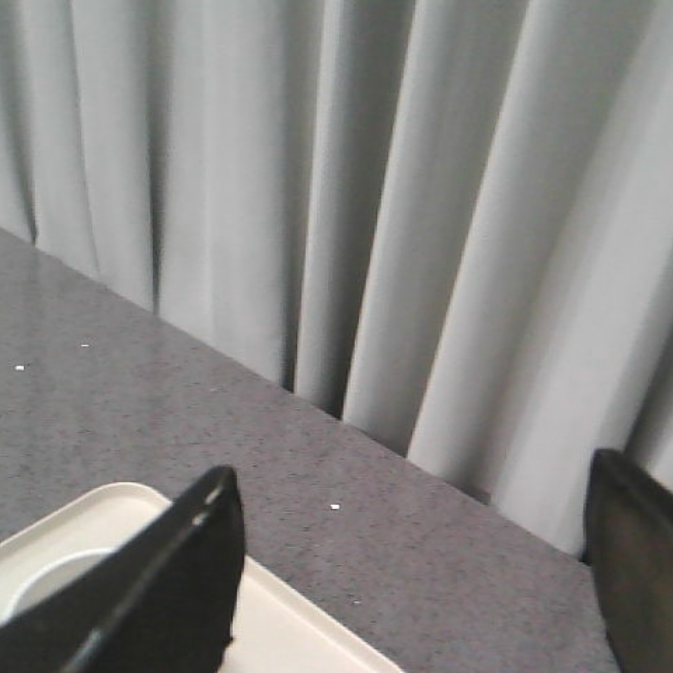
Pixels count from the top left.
Would the hand remain short of the plate near (289, 635) following a 400 mm forward move along its axis? Write 1 for yes and 0 for no. 0
Operator question: is the plate near (289, 635) on the right of the gripper? Write 1 for yes and 0 for no. 0
